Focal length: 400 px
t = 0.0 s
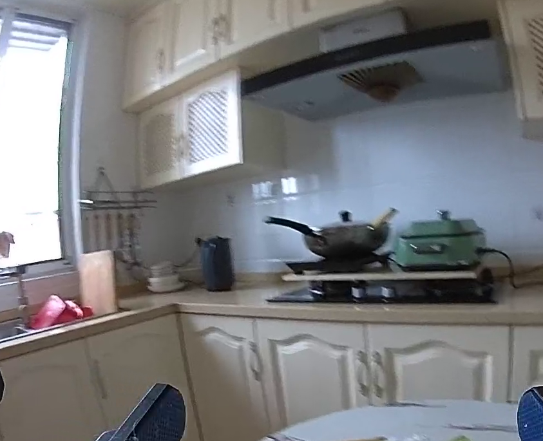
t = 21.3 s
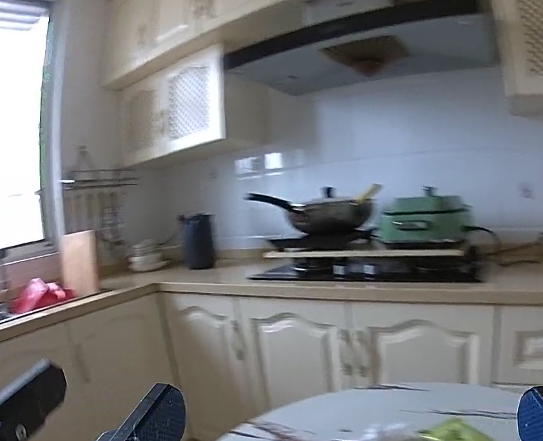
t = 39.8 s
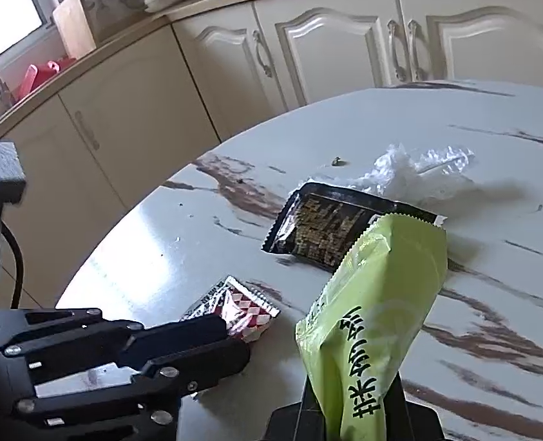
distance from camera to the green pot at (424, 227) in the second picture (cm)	100
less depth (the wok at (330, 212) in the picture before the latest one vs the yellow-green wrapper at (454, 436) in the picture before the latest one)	yellow-green wrapper
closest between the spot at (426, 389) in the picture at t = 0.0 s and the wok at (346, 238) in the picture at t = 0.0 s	spot at (426, 389) in the picture at t = 0.0 s
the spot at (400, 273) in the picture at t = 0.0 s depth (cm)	107
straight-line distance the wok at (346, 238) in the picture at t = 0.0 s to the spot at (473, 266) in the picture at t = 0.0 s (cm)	42
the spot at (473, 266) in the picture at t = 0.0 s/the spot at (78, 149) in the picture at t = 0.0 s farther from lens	spot at (78, 149) in the picture at t = 0.0 s
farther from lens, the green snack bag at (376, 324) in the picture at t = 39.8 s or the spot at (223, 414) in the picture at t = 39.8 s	spot at (223, 414) in the picture at t = 39.8 s
